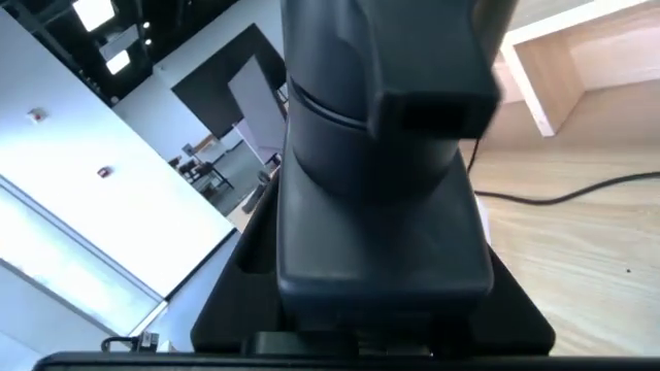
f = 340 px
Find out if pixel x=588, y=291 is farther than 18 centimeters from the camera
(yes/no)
yes
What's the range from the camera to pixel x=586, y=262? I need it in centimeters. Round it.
33 centimeters
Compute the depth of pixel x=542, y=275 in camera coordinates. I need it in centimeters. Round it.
35 centimeters
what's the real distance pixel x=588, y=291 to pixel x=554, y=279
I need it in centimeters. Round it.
3 centimeters
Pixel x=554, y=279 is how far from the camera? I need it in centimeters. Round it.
34 centimeters
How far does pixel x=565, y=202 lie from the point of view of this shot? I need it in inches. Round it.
16 inches
